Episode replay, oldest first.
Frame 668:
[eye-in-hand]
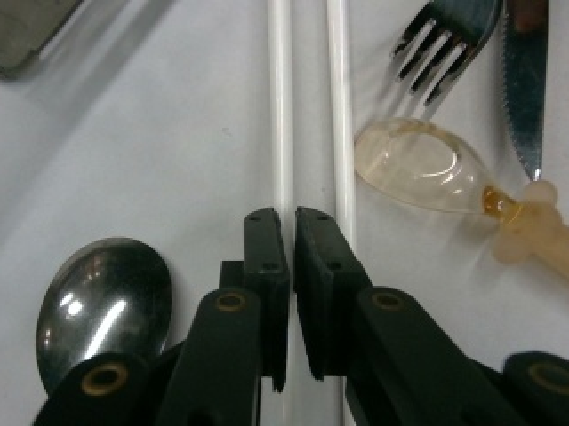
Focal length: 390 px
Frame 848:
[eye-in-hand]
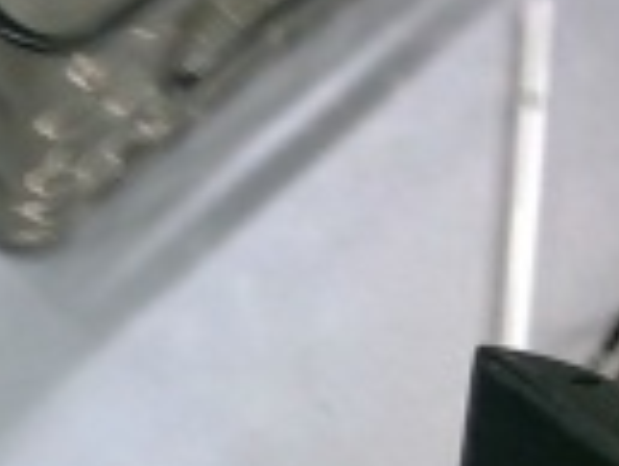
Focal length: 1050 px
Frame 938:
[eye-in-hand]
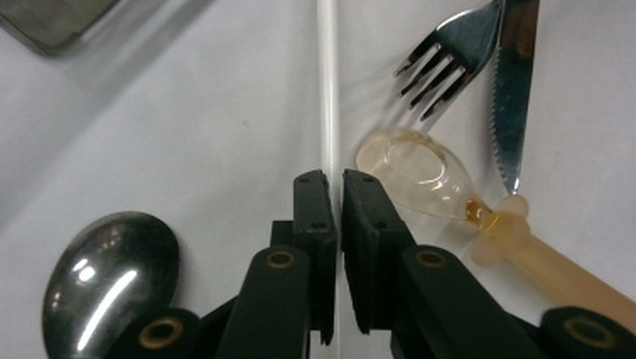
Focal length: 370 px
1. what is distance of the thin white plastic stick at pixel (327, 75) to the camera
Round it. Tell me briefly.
14 centimetres or so.
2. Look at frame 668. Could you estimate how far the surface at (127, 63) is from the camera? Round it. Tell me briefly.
Looks like 12 centimetres.
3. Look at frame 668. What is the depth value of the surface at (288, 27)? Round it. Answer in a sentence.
That's 13 centimetres.
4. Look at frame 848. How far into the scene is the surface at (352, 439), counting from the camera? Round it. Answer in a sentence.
It's 22 centimetres away.
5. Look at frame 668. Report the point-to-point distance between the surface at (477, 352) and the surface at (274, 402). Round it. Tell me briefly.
Just about 7 centimetres.
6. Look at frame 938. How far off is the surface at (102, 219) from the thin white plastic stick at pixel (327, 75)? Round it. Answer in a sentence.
The distance is about 9 centimetres.
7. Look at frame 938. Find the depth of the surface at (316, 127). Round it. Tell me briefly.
13 centimetres, roughly.
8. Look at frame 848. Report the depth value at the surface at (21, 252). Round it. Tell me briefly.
Close to 21 centimetres.
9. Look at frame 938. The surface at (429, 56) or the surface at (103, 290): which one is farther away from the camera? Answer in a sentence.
The surface at (429, 56) is the farther one.
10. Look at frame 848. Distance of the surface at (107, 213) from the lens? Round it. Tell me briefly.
Roughly 22 centimetres.
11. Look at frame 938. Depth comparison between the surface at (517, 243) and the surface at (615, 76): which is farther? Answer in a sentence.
I'd go with the surface at (615, 76).
